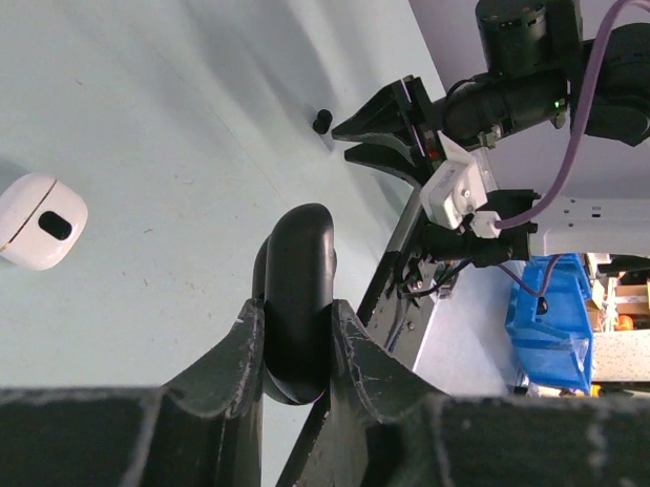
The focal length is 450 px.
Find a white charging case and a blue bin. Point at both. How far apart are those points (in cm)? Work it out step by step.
White charging case: at (35, 223), depth ≈ 25.3 cm
Blue bin: at (551, 336), depth ≈ 83.1 cm
Offset in the image plane ≈ 62.7 cm
Depth offset = 83.1 - 25.3 = 57.8 cm
Straight-line distance = sqrt(offset in the image plane^2 + depth offset^2) = sqrt(62.7^2 + 57.8^2) = 85.3 cm
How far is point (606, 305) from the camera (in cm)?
383.5
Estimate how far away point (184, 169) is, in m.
0.356
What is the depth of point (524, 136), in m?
0.815
